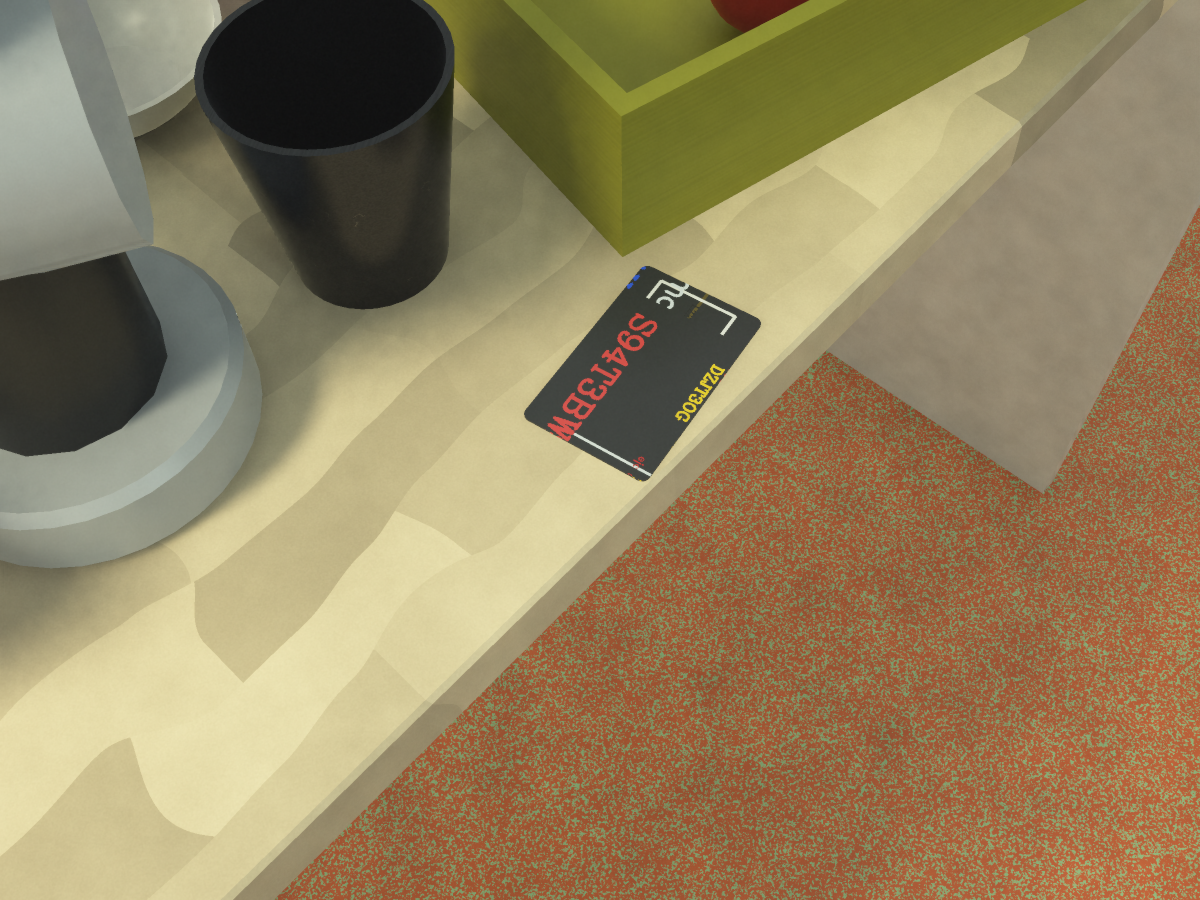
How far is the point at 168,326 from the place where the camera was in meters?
0.464

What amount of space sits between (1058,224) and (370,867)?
2.728 feet

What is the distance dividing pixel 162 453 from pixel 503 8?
21.0cm

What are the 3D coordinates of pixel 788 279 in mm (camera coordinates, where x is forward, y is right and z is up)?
(514, 74, 67)

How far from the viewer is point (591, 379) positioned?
49.0 cm

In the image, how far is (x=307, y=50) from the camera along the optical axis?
48.5 centimetres

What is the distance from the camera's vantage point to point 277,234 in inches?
19.08

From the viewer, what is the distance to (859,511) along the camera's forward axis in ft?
4.508

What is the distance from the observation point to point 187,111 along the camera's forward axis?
0.571 meters

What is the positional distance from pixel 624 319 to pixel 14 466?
0.730 ft

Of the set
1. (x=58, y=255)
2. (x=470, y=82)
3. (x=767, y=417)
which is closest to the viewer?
(x=58, y=255)

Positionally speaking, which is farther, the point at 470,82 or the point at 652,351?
the point at 470,82

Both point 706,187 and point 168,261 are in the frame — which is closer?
point 168,261

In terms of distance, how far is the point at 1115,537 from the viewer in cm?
135.2

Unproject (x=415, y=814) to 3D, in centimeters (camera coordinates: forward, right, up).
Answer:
(121.2, -17.1, -33.7)

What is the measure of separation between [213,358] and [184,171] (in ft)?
0.444

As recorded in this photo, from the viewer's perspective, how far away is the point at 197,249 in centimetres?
52.9
